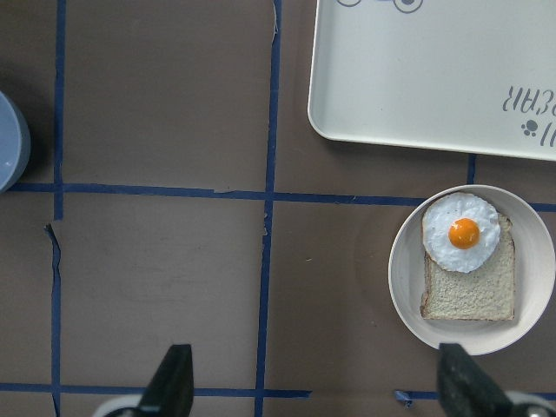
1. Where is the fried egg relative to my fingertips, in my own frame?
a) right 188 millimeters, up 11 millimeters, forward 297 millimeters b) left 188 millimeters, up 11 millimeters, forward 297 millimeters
a
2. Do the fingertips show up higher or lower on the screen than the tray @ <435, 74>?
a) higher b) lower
b
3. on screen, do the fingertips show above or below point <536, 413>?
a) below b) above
b
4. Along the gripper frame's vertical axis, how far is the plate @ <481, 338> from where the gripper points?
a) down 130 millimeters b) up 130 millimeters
a
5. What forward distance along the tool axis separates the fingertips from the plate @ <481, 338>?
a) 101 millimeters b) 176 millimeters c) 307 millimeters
c
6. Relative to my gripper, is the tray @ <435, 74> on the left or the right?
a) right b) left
a
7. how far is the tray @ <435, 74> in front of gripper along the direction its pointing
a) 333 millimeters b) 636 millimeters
a
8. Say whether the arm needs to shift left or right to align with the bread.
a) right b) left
a
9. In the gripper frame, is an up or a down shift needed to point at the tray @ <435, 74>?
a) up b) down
a
